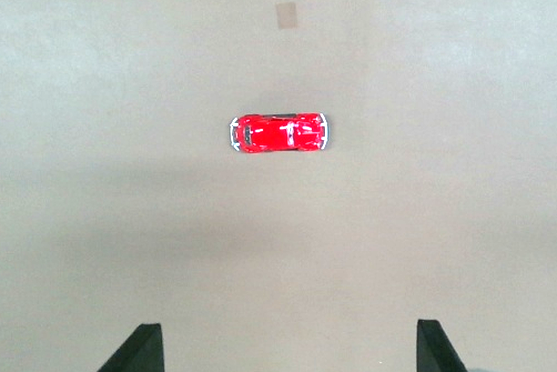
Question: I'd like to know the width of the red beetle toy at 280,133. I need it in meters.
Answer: 0.042 metres

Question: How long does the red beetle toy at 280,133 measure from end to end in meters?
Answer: 0.120 metres

